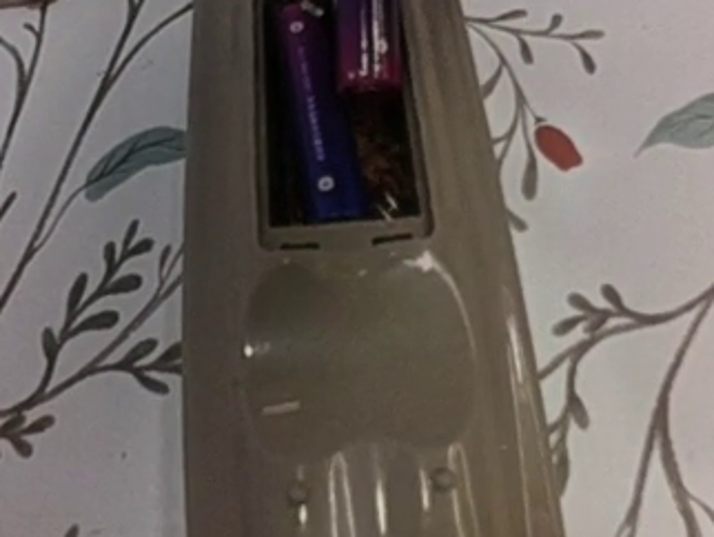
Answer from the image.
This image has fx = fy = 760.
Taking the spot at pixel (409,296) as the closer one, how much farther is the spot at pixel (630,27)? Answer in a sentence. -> The depth gap between the spot at pixel (409,296) and the farther spot at pixel (630,27) is 5.1 centimetres.
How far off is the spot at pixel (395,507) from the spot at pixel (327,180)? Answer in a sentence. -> The distance from the spot at pixel (327,180) to the spot at pixel (395,507) is 4.5 centimetres.
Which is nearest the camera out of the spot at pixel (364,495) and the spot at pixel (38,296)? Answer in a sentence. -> When the spot at pixel (364,495) and the spot at pixel (38,296) are compared by distance to the camera, the closer is the spot at pixel (364,495).
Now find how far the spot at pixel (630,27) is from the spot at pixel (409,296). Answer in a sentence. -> As the crow flies, the spot at pixel (409,296) to the spot at pixel (630,27) is 9.0 centimetres.
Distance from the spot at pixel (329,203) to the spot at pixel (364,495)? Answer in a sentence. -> The spot at pixel (329,203) lies at a distance from the spot at pixel (364,495) of about 4.0 centimetres.
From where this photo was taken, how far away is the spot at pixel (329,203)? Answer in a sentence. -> In this image, the depth of the spot at pixel (329,203) is roughly 10.4 centimetres.
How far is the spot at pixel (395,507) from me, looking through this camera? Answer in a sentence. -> The range from the camera to the spot at pixel (395,507) is 8.7 centimetres.
